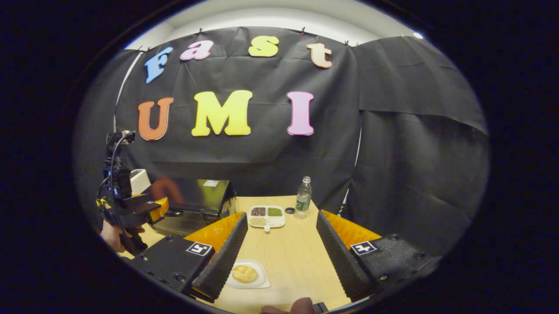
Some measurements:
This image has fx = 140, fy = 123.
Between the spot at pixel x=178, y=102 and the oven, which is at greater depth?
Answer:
The spot at pixel x=178, y=102.
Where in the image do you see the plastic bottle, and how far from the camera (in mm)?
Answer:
x=303, y=196, 521 mm
